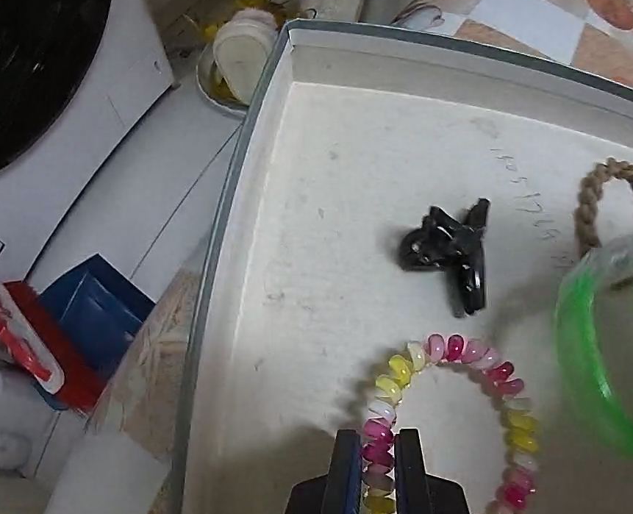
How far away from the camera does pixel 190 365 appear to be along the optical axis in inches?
4.77

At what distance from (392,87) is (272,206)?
79mm

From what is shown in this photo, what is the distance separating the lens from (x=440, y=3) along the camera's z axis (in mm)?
243

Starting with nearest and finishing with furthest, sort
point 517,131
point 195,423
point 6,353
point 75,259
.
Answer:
point 195,423, point 517,131, point 6,353, point 75,259

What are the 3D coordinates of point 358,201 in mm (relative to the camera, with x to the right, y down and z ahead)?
(16, -22, 174)

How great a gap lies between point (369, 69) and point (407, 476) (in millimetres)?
165

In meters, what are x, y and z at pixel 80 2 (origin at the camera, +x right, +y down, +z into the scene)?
(-0.400, -0.432, 0.595)

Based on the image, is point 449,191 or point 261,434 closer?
point 261,434

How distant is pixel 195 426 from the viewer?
118 mm

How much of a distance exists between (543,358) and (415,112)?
11.7 cm

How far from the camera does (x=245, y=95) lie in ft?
2.806

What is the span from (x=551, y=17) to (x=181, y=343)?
0.929 feet

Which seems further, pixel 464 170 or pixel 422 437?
pixel 464 170

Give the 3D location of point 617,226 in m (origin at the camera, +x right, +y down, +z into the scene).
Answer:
(0.129, -0.018, 0.167)

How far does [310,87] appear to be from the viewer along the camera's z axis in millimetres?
201

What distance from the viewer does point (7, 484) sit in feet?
1.898

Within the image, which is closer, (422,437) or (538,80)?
(422,437)

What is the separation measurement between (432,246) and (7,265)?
2.740 ft

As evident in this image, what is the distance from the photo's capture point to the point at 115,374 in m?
0.165

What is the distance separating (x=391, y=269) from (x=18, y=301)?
724mm

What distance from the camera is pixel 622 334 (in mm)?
147

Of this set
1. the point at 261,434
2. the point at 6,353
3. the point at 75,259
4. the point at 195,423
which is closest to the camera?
the point at 195,423

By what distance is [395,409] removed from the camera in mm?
140
